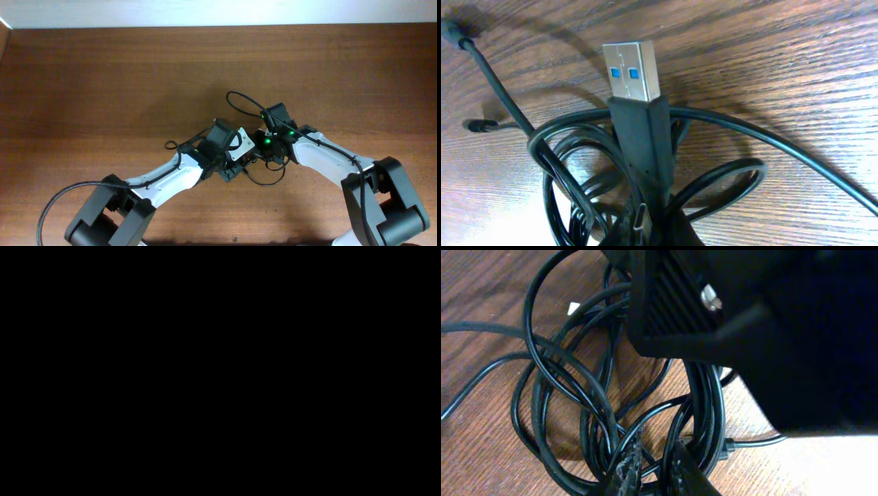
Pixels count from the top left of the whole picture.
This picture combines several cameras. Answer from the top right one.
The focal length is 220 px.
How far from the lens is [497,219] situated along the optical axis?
0.204 m

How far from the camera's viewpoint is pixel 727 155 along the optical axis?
0.085m

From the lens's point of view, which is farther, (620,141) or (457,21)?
(457,21)

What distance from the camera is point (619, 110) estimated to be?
0.246 ft

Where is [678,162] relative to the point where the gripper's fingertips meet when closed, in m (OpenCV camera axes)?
(0.009, -0.017, 0.001)

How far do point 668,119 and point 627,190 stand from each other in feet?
0.188

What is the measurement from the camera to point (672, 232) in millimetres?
66

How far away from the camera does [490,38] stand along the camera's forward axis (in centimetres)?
12.0

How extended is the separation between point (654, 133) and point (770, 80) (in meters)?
0.041

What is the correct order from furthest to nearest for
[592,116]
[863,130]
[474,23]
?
[474,23], [592,116], [863,130]

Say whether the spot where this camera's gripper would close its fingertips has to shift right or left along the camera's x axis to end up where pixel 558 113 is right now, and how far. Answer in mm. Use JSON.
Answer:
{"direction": "left", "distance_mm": 52}

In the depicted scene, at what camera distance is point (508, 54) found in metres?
0.118

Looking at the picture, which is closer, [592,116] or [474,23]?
[592,116]

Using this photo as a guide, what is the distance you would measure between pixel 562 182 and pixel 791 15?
4.37 inches

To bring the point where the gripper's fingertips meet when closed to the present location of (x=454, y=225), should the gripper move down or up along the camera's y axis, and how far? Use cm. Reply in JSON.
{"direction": "down", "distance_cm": 9.0}

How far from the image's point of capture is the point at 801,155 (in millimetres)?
71

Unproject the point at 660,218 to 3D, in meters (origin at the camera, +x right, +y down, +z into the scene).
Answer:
(0.001, 0.035, 0.081)

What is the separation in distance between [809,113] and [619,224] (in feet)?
0.220

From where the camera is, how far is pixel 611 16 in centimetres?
8.6

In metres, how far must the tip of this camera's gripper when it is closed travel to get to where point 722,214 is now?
0.029

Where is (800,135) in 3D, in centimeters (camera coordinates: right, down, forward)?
(4.7, 0.4, 7.2)

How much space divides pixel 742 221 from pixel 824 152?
0.042 metres

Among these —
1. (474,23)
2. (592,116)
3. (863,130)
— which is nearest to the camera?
(863,130)

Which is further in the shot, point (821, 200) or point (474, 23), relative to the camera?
point (474, 23)

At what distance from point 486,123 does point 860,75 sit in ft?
0.635

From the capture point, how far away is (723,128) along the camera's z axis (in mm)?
82

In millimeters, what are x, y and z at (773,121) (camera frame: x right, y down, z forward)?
(39, 0, 74)
